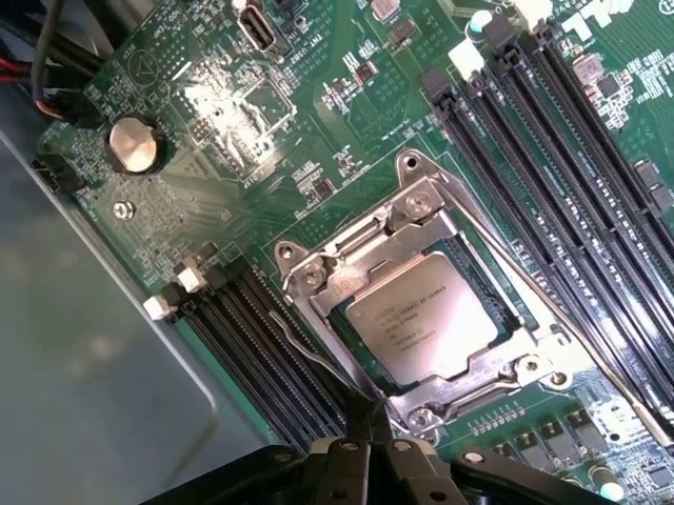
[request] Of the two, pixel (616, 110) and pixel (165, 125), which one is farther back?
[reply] Pixel (165, 125) is the farther one.
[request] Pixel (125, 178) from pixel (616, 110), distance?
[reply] approx 17.4 centimetres
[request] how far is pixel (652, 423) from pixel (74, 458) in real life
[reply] 19.2 centimetres or so.
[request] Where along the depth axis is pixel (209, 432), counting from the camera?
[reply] Somewhere near 16.6 centimetres.
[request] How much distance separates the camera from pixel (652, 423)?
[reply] Its depth is about 14.7 centimetres.
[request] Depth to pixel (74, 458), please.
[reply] Approximately 12.1 centimetres.
